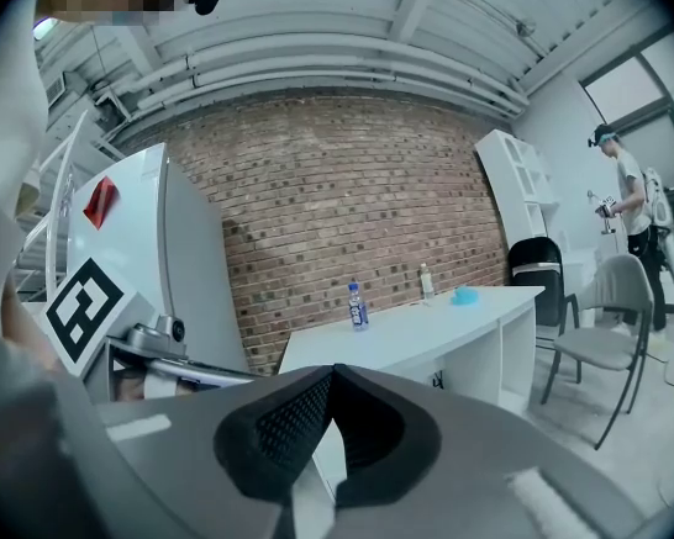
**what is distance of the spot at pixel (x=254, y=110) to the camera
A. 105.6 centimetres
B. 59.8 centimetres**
A.

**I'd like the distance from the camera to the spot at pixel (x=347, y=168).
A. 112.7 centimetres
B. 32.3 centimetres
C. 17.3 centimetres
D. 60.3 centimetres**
A.

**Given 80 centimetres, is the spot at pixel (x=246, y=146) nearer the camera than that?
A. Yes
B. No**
B.

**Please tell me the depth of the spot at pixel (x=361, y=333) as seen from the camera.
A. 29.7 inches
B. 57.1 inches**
A.

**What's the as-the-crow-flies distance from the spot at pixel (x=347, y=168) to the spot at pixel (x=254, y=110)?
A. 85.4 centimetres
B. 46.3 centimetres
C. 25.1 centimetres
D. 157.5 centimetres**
A.

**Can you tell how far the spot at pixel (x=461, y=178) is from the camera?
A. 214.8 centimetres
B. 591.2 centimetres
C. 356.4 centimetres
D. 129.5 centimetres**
D.

